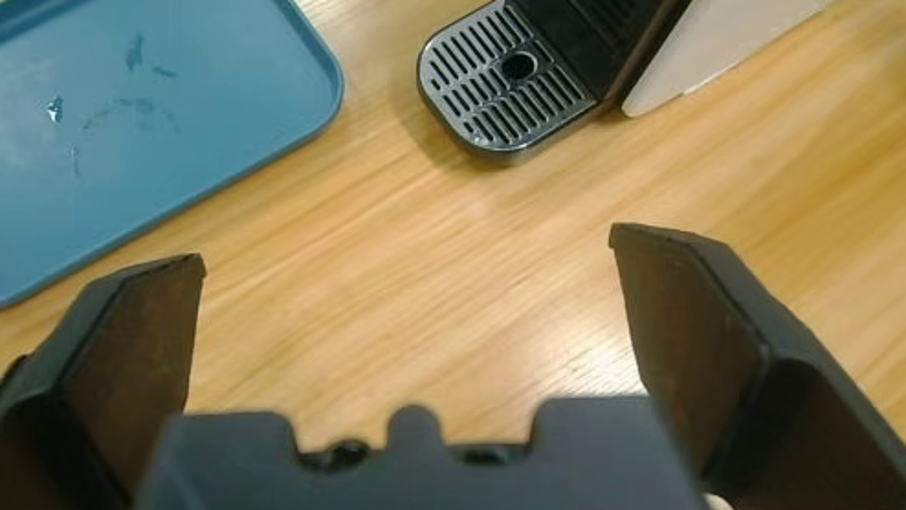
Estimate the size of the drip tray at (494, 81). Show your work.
Real size ~ 8.4 cm
Edge pixels: (448, 27), (546, 142)
Size in the image = sqrt((546 - 448)**2 + (142 - 27)**2) = 151 px
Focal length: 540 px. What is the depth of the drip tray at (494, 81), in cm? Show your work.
Distance from the camera = focal length * real size / size in the image = 540 * 8.4 / 151 = 30.0 cm
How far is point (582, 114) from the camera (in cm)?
28.9
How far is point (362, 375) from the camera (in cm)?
26.9
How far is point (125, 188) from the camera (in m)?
0.291
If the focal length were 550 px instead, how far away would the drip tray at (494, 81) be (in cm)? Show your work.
Distance from the camera = focal length * real size / size in the image = 550 * 8.4 / 151 = 30.6 cm
